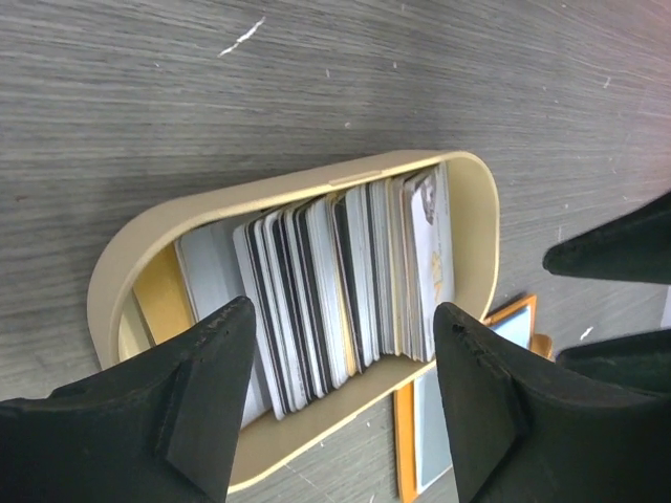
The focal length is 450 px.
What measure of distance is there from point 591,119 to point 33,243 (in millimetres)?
400

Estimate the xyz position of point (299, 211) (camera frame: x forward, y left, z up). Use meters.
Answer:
(0.171, 0.013, 0.015)

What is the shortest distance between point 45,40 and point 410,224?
14.0 centimetres

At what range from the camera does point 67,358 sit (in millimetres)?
158

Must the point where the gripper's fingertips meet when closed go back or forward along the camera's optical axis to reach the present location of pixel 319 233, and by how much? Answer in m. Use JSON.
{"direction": "forward", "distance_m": 0.029}

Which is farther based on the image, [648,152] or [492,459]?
[648,152]

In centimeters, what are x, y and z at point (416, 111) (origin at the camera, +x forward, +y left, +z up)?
(24.1, -4.3, 7.5)

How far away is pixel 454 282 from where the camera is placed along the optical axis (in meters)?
0.25

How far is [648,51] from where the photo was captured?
0.42m

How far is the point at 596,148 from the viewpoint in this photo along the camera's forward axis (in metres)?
0.39

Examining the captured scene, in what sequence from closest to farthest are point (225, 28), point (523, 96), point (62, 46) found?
point (62, 46) < point (225, 28) < point (523, 96)

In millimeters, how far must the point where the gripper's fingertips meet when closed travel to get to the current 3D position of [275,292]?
35

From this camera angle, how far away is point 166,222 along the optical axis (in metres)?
0.14

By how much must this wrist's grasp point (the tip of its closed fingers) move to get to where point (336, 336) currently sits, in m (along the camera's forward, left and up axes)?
(0.047, 0.002, -0.018)

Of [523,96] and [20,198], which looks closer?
[20,198]

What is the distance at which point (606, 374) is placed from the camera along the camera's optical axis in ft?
0.50

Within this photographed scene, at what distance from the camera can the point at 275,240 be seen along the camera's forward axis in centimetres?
16.8

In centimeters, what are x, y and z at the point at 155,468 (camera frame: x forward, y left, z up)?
(7.4, 2.9, -3.5)

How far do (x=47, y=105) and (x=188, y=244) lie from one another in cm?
5.9

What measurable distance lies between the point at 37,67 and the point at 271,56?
0.08 meters

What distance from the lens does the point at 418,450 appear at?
0.29 metres

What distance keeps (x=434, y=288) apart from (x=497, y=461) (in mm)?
133

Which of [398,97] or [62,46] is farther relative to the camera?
[398,97]

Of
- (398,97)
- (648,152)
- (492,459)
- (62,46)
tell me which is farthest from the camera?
(648,152)

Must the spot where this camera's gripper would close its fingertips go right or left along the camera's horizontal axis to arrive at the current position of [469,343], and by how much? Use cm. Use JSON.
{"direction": "right", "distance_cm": 2.8}

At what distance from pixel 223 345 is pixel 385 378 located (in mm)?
117

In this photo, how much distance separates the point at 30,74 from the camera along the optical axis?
13.6cm
